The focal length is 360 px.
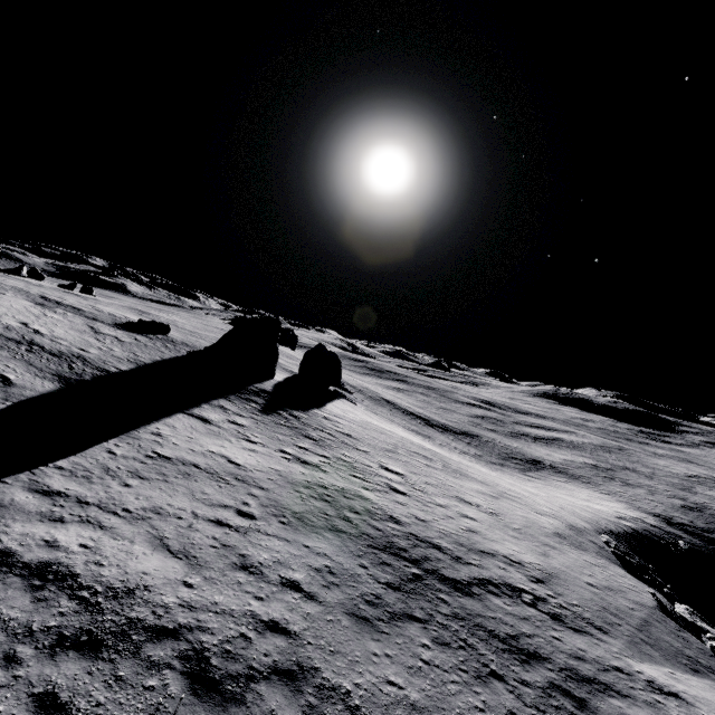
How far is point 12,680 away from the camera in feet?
19.2

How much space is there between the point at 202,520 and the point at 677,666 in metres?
16.5

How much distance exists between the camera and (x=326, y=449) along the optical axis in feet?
70.8

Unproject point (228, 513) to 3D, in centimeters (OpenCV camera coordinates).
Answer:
(-440, 532, 1220)

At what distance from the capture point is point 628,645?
12.0 m

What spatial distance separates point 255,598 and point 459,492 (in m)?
16.2

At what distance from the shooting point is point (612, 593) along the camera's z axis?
50.0 ft

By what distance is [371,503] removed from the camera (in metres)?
16.2

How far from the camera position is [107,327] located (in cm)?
3297

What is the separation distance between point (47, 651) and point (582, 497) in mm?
62473

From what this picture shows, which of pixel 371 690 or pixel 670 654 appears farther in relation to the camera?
pixel 670 654

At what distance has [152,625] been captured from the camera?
295 inches

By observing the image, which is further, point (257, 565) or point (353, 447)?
point (353, 447)

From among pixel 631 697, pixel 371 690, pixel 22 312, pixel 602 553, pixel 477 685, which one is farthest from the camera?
pixel 22 312

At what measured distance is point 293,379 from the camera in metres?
45.7

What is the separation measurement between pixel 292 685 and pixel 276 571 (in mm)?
3169

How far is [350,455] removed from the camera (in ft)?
71.8

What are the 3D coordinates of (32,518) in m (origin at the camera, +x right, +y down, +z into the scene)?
(-8.57, 4.27, 9.45)

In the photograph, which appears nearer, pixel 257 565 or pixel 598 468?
pixel 257 565

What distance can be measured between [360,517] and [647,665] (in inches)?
401

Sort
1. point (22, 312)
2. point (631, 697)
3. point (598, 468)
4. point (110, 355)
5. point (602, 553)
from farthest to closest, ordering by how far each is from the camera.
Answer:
1. point (598, 468)
2. point (22, 312)
3. point (110, 355)
4. point (602, 553)
5. point (631, 697)

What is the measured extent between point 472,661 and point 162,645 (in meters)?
7.45

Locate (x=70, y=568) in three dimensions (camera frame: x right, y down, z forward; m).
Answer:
(-6.63, 4.87, 8.27)
